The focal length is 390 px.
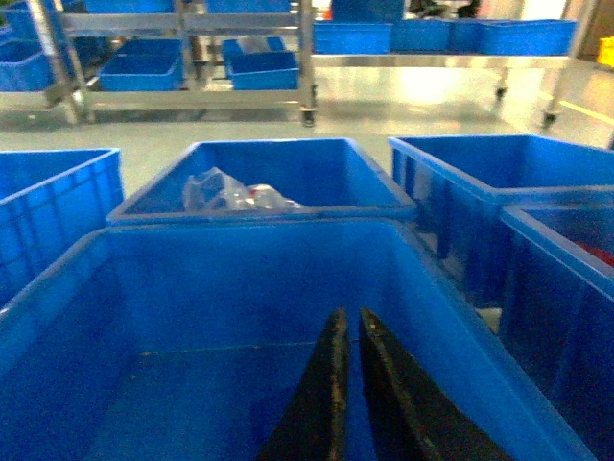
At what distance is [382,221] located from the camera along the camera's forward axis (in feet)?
1.35

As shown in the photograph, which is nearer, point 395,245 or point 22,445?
point 22,445

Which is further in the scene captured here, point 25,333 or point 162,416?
point 162,416

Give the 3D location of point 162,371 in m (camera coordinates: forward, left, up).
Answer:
(0.422, 0.169, -0.148)

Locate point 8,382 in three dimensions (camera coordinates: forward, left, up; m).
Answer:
(0.247, 0.199, -0.094)

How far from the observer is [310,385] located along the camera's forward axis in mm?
71

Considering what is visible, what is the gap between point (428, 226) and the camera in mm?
687

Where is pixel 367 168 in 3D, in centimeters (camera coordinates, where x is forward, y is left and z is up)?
(64.6, -8.7, 11.5)

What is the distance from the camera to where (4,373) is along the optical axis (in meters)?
0.24

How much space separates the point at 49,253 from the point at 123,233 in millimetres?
277

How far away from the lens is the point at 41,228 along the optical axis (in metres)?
0.56

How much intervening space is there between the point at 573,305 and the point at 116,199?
81.3cm

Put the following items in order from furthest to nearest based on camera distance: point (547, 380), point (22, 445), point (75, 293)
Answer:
point (547, 380) > point (75, 293) > point (22, 445)

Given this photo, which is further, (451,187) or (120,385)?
(451,187)

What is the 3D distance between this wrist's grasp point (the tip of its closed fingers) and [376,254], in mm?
319

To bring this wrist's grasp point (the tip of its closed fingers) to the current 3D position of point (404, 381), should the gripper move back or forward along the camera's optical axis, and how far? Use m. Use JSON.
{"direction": "back", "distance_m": 0.027}

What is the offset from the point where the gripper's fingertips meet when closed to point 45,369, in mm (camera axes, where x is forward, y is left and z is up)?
(184, 210, -76)

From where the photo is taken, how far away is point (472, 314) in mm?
255

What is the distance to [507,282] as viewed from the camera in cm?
45.1

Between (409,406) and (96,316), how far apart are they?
0.37 m

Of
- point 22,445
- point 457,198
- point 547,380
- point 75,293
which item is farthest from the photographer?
point 457,198

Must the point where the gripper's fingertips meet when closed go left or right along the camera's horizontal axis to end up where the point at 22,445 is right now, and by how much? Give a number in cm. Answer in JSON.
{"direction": "left", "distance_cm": 20.5}

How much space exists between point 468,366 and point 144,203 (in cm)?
43.2

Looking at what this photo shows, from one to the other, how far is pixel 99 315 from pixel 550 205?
49.5 centimetres

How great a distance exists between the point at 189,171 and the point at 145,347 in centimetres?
38.1

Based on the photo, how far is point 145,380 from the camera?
0.41 meters

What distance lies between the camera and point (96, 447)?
0.34 meters
